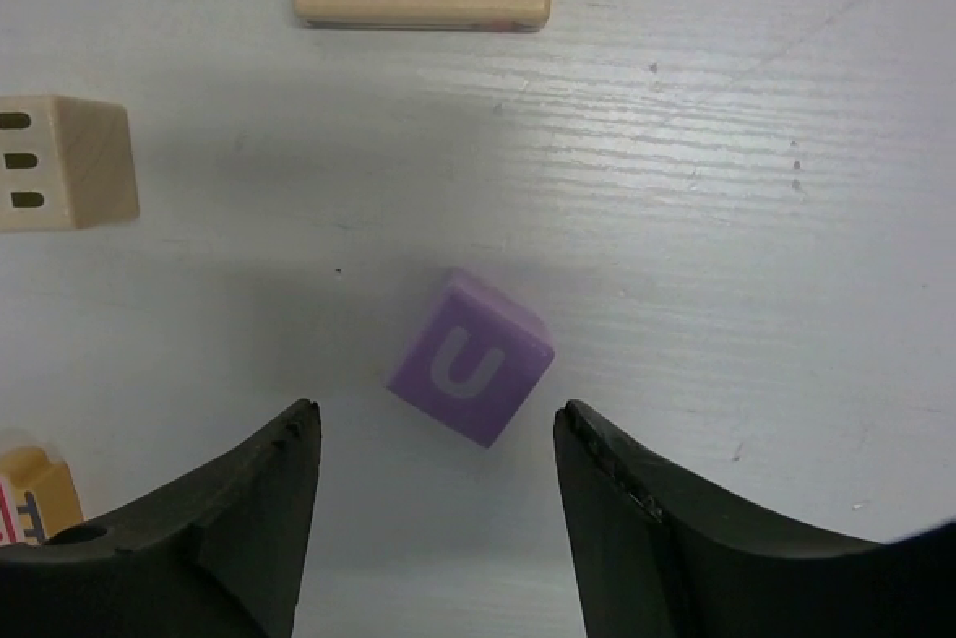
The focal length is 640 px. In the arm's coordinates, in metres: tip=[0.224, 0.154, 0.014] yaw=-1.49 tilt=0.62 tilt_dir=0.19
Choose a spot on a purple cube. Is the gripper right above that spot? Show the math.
Purple cube: pixel (481, 353)
Going straight down, the gripper lands at: (444, 375)
Error right in the image: about 0.010 m
Error up in the image: about 0.006 m
Image right, in the arm's axes = (cos(yaw), sin(yaw)) = (cos(-1.49), sin(-1.49)) = (0.081, -0.997)
Image up, in the arm's axes = (-sin(yaw), cos(yaw)) = (0.997, 0.081)
Move = error right * image right + error up * image up = 0.010 * (0.081, -0.997) + 0.006 * (0.997, 0.081) = (0.007, -0.009) m
Goal = tip + move = (0.224, 0.154) + (0.007, -0.009) = (0.231, 0.145) m
Length of the move = sqrt(0.007^2 + (-0.009)^2) = 0.011 m
Lined up (within 0.02 m)? 0.011 < 0.02, so yes
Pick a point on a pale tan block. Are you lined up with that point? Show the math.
Pale tan block: pixel (41, 161)
Going straight down, the gripper lands at: (444, 375)
Error right in the image: about -0.087 m
Error up in the image: about 0.058 m
Image right, in the arm's axes = (cos(yaw), sin(yaw)) = (cos(-1.49), sin(-1.49)) = (0.081, -0.997)
Image up, in the arm's axes = (-sin(yaw), cos(yaw)) = (0.997, 0.081)
Move = error right * image right + error up * image up = -0.087 * (0.081, -0.997) + 0.058 * (0.997, 0.081) = (0.051, 0.091) m
Goal = tip + move = (0.224, 0.154) + (0.051, 0.091) = (0.275, 0.245) m
Length of the move = sqrt(0.051^2 + 0.091^2) = 0.104 m
Lined up (within 0.02 m)? 0.104 >= 0.02, so no
